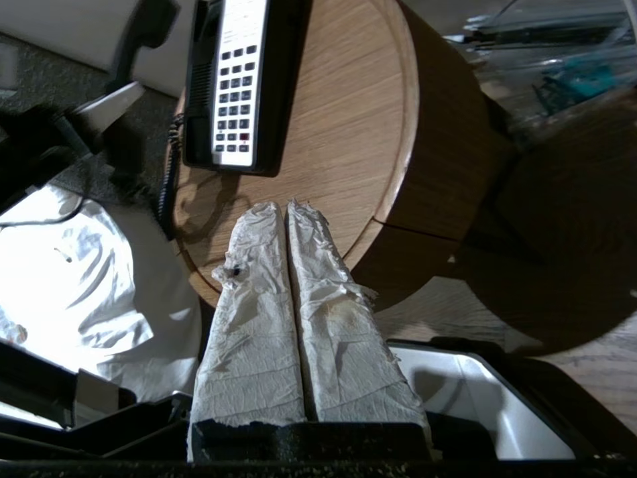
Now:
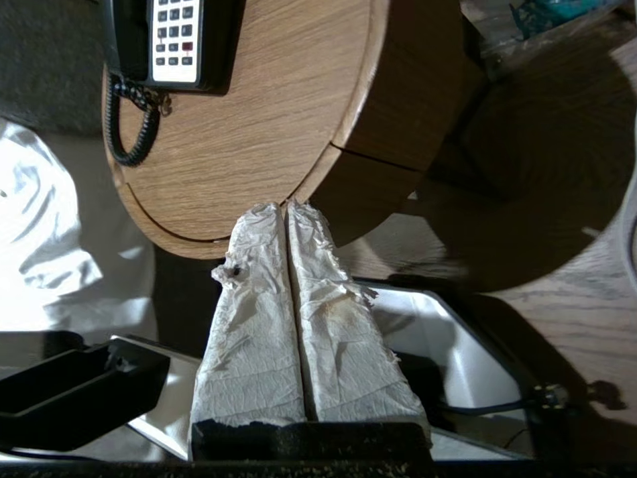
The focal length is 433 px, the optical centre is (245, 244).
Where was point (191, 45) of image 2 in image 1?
[248, 135]
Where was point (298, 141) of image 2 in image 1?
[343, 216]
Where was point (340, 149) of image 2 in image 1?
[381, 224]
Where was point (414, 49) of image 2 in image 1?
[443, 137]
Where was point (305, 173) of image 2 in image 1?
[351, 244]
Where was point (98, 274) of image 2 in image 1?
[150, 334]
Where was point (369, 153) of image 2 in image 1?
[408, 226]
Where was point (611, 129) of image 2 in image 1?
out of view
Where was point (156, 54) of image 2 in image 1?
[216, 142]
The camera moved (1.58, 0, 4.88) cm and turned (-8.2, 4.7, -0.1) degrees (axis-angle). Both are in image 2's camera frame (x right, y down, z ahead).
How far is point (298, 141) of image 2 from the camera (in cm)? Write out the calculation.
Match in image 1: (343, 216)
Lens distortion: small
Without the rotation = (343, 216) rotated by (8.2, -4.7, 0.1) degrees = (308, 154)
Disparity in y = 154 - 141 = 13 px
Pixels from centre = 154 - 244 = -90 px
Depth = (focal length · move down - pixels from centre · move ahead) / disparity = (433 · 0 - (-90) · 4.88) / 13 = (0 - (-439.2)) / 13 = 439.2 / 13 = 33.8 cm
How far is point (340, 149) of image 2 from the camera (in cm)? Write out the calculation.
Match in image 1: (381, 224)
Lens distortion: small
Without the rotation = (381, 224) rotated by (8.2, -4.7, 0.1) degrees = (345, 162)
Disparity in y = 162 - 149 = 13 px
Pixels from centre = 162 - 244 = -82 px
Depth = (focal length · move down - pixels from centre · move ahead) / disparity = (433 · 0 - (-82) · 4.88) / 13 = (0 - (-400.16)) / 13 = 400.16 / 13 = 30.8 cm
